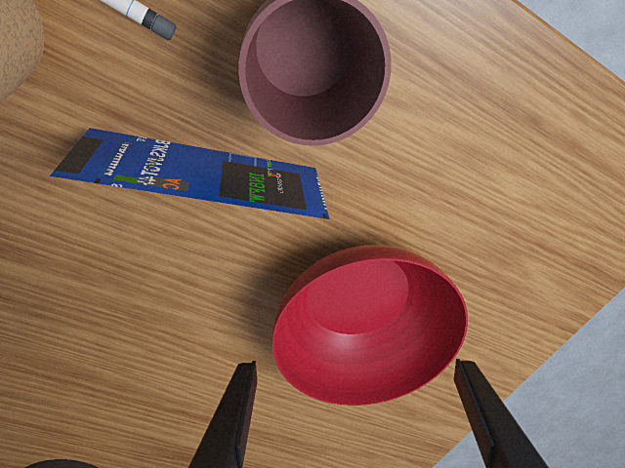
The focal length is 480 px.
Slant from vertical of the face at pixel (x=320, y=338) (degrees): 48 degrees
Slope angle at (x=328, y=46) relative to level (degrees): 0 degrees
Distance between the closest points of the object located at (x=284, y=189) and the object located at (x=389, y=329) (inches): 1.3 in
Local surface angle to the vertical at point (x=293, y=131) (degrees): 1 degree
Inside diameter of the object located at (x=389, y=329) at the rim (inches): 5.1 in
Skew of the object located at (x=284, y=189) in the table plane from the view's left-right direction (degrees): 13 degrees
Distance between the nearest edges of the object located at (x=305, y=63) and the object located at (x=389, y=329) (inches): 3.2 in
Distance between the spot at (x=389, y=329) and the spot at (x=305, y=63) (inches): 8.3 in
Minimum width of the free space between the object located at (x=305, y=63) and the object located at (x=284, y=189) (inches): 1.4 in
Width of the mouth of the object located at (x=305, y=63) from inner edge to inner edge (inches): 2.5 in
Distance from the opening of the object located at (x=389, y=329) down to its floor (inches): 1.8 in
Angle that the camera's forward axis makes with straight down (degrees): 32 degrees
